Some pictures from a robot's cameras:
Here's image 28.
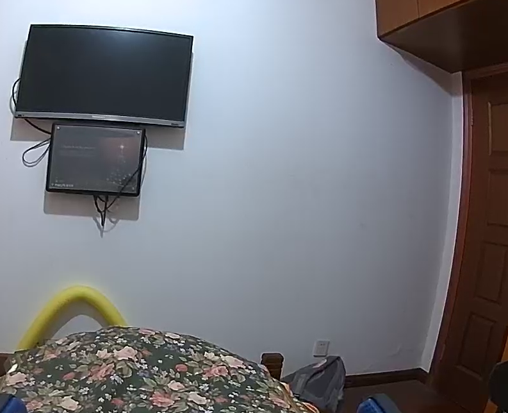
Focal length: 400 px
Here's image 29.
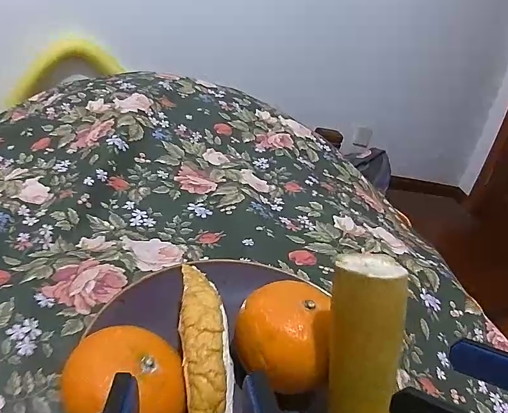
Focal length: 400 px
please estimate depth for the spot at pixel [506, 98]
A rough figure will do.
1.8 m
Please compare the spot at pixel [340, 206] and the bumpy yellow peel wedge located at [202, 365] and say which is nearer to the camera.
the bumpy yellow peel wedge located at [202, 365]
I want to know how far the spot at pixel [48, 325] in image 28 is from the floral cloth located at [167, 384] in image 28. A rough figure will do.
1.0 m
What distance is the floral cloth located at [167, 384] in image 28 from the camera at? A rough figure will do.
0.7 m
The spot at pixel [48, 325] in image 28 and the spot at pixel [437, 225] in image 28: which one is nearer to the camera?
the spot at pixel [48, 325] in image 28
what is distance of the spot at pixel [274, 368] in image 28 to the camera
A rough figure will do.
1.2 m
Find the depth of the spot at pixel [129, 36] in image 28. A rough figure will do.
1.5 m
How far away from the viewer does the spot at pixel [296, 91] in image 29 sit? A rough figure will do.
1.6 m
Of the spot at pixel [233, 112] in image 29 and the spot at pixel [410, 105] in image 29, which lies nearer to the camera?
the spot at pixel [233, 112] in image 29
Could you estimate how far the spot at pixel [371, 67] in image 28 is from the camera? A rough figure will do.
2.1 m
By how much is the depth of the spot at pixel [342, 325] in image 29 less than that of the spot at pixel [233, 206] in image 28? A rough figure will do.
1.6 m
